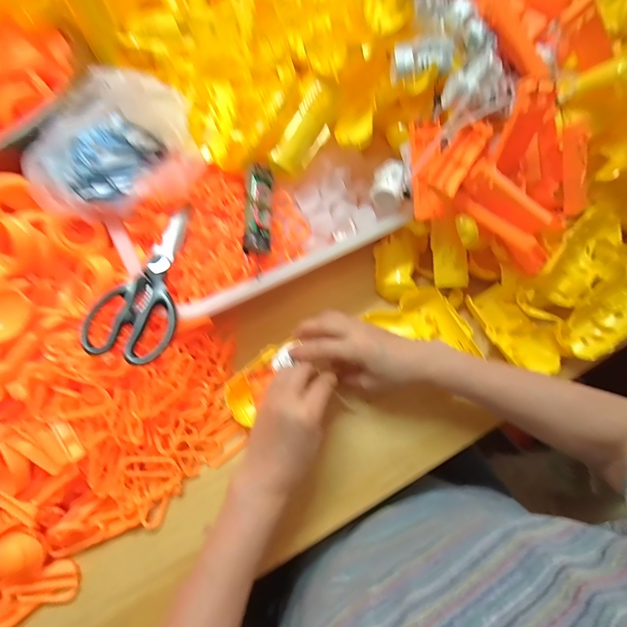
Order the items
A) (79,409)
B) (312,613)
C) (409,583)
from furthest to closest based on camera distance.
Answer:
1. (79,409)
2. (312,613)
3. (409,583)

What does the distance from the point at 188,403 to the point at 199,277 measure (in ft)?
0.47

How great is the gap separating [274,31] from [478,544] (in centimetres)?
59.5

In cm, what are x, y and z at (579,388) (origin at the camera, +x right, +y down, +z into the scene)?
(26.3, 7.4, 34.2)

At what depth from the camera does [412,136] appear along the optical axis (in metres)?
0.40

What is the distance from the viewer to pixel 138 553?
366 mm

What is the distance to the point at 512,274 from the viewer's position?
457mm

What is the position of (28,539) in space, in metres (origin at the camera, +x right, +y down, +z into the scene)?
(-0.273, 0.217, 0.332)

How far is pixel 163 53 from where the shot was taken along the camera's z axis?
1.451ft

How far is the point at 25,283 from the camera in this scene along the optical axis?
14.34 inches

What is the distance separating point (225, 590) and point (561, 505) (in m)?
1.12

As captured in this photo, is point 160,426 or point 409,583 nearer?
point 409,583

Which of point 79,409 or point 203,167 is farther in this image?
point 203,167

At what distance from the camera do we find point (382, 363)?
368mm

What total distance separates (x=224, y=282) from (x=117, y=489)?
0.801 ft

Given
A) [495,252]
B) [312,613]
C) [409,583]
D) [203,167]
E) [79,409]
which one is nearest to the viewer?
[409,583]

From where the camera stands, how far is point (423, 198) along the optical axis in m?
0.41

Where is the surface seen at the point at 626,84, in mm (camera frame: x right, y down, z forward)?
(387, -284, 427)

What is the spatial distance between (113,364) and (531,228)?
496 millimetres

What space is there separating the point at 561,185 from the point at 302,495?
48.7 centimetres

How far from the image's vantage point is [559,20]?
418 millimetres

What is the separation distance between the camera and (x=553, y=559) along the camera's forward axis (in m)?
0.23

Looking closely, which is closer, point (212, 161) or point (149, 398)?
point (149, 398)
